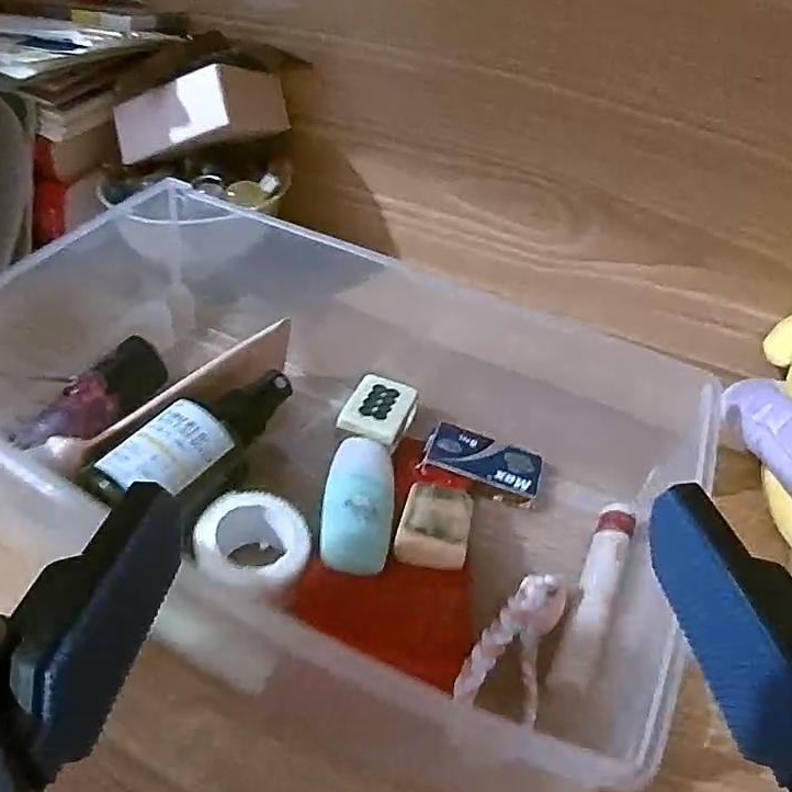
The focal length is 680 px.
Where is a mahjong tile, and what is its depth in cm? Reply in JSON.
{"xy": [377, 407], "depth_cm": 28.1}
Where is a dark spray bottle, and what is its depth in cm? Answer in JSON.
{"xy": [183, 440], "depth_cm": 21.9}
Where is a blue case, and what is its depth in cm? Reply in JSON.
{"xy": [359, 506], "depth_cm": 22.6}
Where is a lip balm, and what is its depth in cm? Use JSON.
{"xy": [602, 561], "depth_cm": 23.5}
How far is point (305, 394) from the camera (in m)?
0.310
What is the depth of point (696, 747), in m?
0.186
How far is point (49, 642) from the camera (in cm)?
6.5
